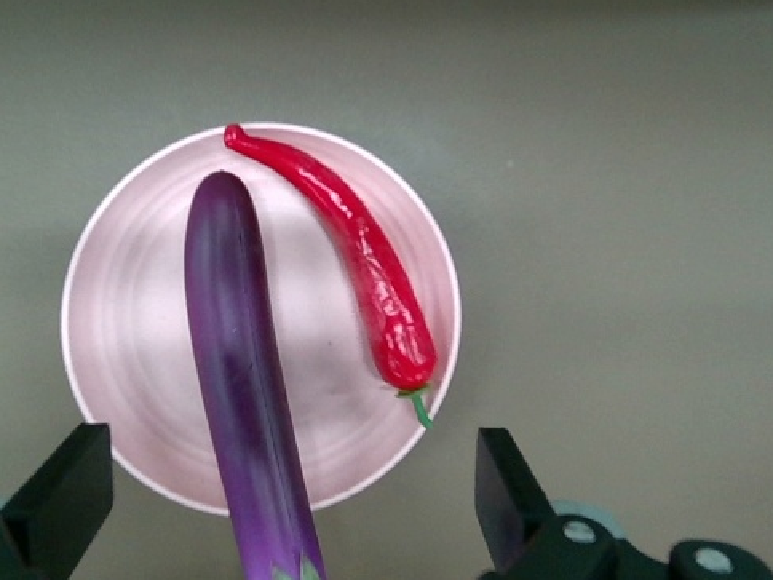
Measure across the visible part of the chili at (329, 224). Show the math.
Real size ≈ 15.1 cm
Opposite edges: (272, 139), (432, 378)
Size in the image = sqrt((432 - 272)^2 + (378 - 139)^2) = 288 px
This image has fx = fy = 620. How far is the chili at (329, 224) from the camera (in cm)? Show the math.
Depth = focal length * real size / size in the image = 620 * 15.1 / 288 = 32.5 cm
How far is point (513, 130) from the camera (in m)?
0.350
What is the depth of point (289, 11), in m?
0.340
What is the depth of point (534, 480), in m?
0.123
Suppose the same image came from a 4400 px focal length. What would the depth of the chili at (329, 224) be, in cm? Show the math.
Depth = focal length * real size / size in the image = 4400 * 15.1 / 288 = 230.7 cm
